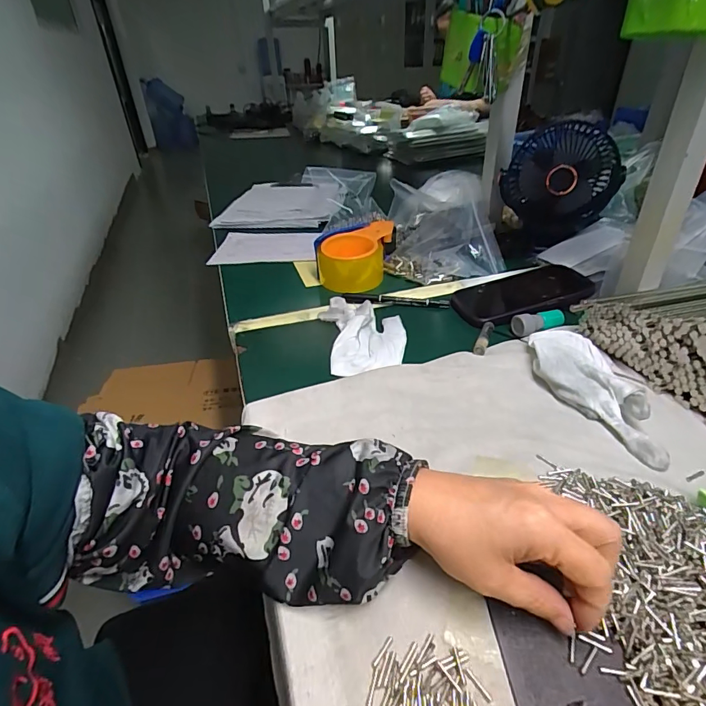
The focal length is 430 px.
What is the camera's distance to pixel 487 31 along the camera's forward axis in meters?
0.505

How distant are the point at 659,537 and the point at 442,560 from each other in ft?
0.491

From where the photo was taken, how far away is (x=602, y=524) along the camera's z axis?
0.230 meters

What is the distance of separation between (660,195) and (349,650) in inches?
18.58

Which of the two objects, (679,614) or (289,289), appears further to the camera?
(289,289)

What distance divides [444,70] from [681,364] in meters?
0.489

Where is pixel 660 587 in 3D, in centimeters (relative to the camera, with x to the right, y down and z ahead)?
(18.4, 13.9, 25.1)

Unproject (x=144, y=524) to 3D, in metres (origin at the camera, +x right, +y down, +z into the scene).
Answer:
(-0.131, 0.108, 0.281)

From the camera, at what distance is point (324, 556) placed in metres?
0.255

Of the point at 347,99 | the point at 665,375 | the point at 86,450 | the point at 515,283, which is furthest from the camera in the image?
the point at 347,99

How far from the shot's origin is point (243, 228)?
32.45 inches

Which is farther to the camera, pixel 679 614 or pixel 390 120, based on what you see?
pixel 390 120

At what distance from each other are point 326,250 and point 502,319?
25.9 centimetres

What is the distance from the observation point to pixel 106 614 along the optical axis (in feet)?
1.467

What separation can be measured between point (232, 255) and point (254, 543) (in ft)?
1.805

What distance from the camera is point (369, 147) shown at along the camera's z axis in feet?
4.630

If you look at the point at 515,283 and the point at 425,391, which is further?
the point at 515,283

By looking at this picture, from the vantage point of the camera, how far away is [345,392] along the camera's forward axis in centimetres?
41.6

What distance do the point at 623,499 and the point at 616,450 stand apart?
5.5 cm

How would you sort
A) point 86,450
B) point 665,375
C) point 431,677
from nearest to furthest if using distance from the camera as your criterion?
point 431,677
point 86,450
point 665,375

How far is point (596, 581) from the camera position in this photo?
8.38 inches

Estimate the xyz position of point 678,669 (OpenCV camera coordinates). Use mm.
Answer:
(167, 162, 216)

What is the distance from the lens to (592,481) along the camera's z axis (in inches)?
12.55
